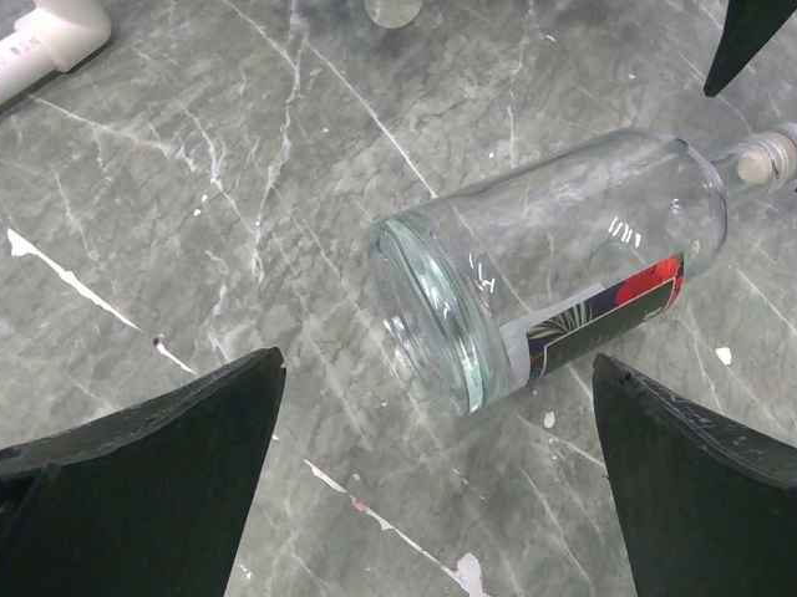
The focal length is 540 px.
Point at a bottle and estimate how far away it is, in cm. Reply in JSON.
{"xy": [531, 264], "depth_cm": 21.0}
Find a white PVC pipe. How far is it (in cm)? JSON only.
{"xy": [65, 27], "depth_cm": 32.9}
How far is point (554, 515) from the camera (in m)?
0.247
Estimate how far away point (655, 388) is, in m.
0.116
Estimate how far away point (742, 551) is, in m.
0.071
